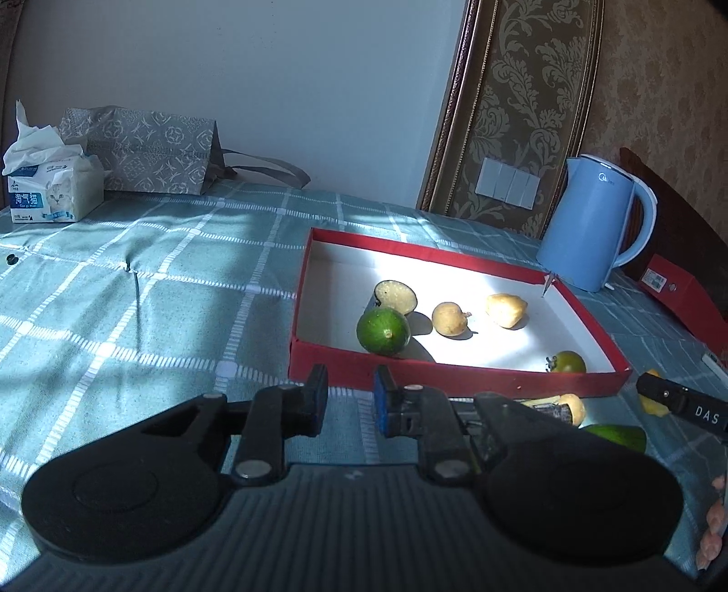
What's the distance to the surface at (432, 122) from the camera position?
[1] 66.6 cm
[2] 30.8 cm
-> 1
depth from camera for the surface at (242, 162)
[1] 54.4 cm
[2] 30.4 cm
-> 1
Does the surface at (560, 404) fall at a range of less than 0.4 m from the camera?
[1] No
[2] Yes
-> 2
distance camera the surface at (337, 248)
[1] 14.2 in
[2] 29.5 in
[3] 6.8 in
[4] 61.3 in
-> 1
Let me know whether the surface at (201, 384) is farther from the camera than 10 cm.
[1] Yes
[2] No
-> 1
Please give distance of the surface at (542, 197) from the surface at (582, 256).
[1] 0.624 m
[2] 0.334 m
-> 2
